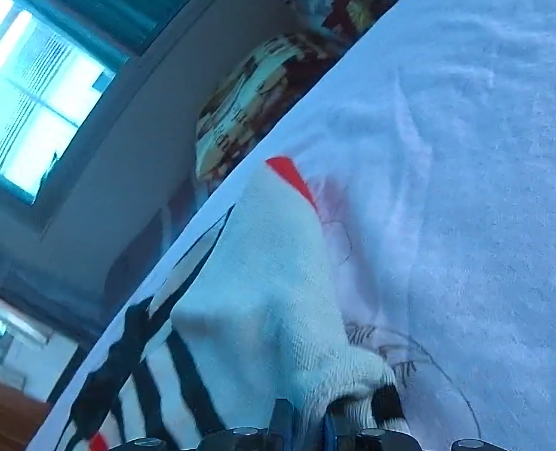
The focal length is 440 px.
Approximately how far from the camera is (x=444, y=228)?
0.622 feet

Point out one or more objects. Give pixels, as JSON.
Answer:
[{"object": "sweater", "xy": [275, 310]}]

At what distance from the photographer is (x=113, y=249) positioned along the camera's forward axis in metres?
1.91

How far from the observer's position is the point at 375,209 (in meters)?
0.23

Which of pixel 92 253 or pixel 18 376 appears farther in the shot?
pixel 18 376

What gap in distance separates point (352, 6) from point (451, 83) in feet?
3.33

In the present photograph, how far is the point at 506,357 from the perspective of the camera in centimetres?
13.5

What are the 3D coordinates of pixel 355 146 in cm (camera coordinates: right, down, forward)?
(5.1, -5.4, 29.3)

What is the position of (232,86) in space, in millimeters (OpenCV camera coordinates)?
(-156, -476, 1456)

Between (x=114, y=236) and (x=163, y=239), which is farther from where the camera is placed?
(x=114, y=236)

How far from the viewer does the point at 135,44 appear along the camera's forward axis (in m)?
1.70

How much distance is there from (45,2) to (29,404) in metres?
2.18

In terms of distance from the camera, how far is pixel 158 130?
1.77m

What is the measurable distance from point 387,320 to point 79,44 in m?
2.07

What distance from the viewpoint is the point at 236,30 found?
1673mm

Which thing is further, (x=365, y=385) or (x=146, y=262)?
(x=146, y=262)

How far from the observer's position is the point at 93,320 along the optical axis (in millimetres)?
1876

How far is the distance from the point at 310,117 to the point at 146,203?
5.232ft
